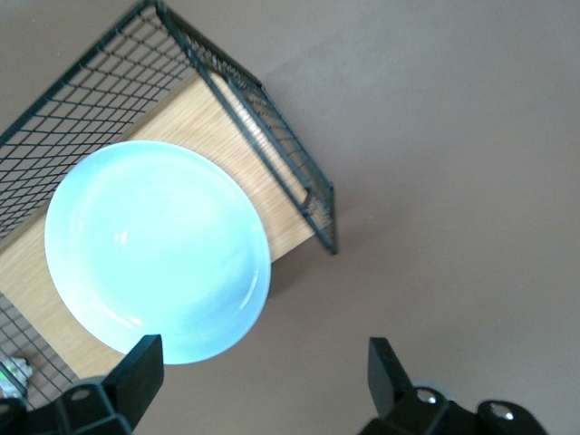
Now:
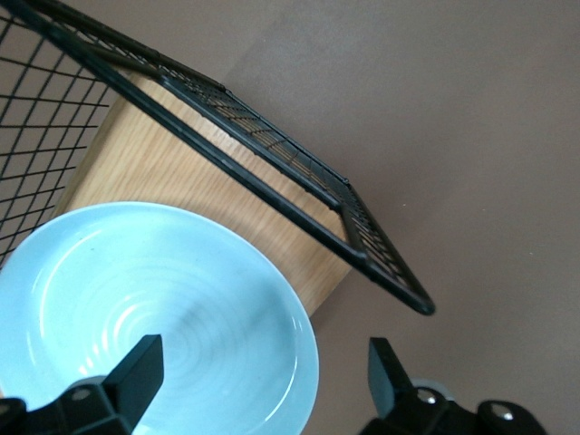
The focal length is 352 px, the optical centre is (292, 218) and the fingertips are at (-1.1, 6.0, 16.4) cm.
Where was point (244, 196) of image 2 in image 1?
[252, 166]
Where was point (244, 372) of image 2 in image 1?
[214, 287]
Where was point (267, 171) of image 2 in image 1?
[274, 154]
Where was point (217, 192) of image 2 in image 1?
[235, 158]
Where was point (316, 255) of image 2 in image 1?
[289, 221]
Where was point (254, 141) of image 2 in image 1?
[270, 133]
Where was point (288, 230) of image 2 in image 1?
[274, 198]
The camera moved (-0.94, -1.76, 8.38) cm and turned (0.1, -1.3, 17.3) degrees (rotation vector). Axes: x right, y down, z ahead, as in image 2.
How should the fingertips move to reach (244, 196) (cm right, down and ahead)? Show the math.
Match in image 1: (252, 166)
Lens distortion: small
Corrected for the turn = (252, 166) rotated by (-0.1, 1.3, -17.3) degrees = (246, 180)
Shift in y = 180 - 196 = -16 px
Pixels from centre = 180 - 218 = -38 px
Depth = (focal length × move down - pixels from centre × move ahead) / shift = (352 × (-1.76) - (-38) × 8.38) / (-16) = (-619.52 - (-318.44)) / (-16) = -301.08 / (-16) = 18.8 cm
Right of the camera = (x - centre x) × depth / focal length = (244 - 292) × 18.8 / 352 = -2.6 cm
Down from the camera = (y - centre y) × depth / focal length = (196 - 218) × 18.8 / 352 = -1.2 cm
From the fingertips = (right, down, depth) - fingertips = (-2.6, -1.2, 18.8) - (-1.1, 6.0, 16.4) = (-1.5, -7.2, 2.4) cm
If I closed now, would that point be between the fingertips? no
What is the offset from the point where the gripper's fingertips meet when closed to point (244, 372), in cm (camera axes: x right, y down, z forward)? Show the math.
Match in image 1: (214, 287)
Lens distortion: small
Corrected for the turn = (214, 287) rotated by (-0.1, 1.3, -17.3) degrees = (246, 306)
Shift in y = 306 - 372 = -66 px
Pixels from centre = 306 - 218 = 88 px
Depth = (focal length × move down - pixels from centre × move ahead) / shift = (352 × (-1.76) - 88 × 8.38) / (-66) = (-619.52 - 737.44) / (-66) = -1356.96 / (-66) = 20.6 cm
Right of the camera = (x - centre x) × depth / focal length = (244 - 292) × 20.6 / 352 = -2.8 cm
Down from the camera = (y - centre y) × depth / focal length = (372 - 218) × 20.6 / 352 = 9.0 cm
From the fingertips = (right, down, depth) - fingertips = (-2.8, 9.0, 20.6) - (-1.1, 6.0, 16.4) = (-1.7, 3.0, 4.2) cm
If I closed now, would that point be between the fingertips? no
